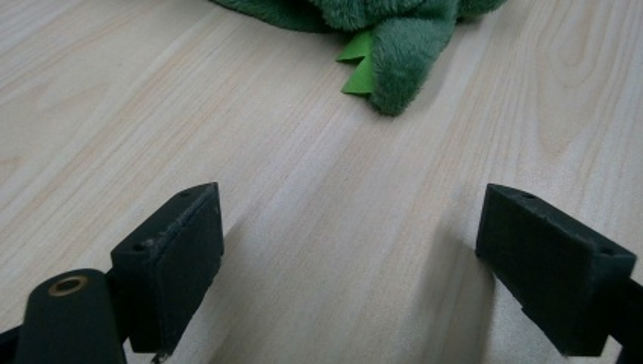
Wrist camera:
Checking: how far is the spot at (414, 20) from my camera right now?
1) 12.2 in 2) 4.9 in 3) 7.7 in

2)

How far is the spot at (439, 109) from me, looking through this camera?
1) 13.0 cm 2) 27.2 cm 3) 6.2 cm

1)

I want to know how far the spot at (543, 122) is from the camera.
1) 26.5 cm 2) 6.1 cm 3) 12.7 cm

3)

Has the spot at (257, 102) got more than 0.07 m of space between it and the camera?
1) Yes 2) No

1)

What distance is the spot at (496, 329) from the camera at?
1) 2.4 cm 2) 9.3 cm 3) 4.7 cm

2)

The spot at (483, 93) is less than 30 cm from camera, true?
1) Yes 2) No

1)

